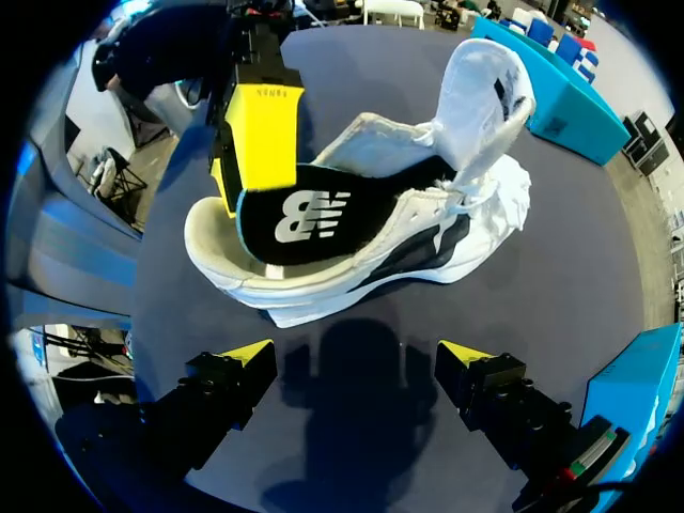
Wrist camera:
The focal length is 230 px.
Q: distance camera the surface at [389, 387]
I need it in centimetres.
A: 17 centimetres.
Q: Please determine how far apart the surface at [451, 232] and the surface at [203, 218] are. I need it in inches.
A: 6 inches.
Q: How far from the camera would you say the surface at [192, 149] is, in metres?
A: 0.26 metres.
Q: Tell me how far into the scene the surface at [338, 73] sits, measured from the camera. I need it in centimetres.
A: 30 centimetres.
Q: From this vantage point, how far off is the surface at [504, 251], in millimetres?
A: 202 millimetres.
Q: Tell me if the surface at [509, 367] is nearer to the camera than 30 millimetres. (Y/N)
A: N.
